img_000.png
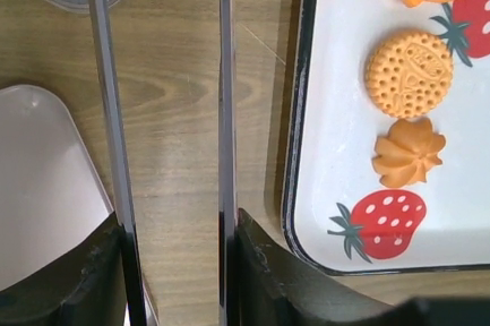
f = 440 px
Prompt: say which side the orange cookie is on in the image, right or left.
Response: Right

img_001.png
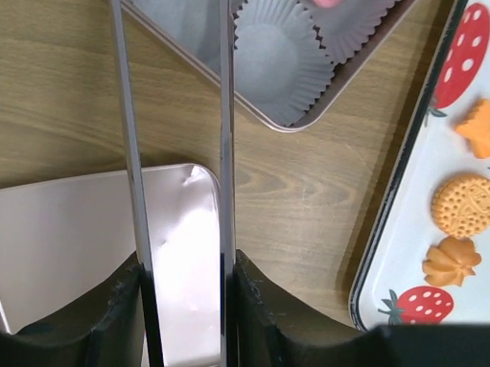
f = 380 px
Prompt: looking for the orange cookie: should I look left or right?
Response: Right

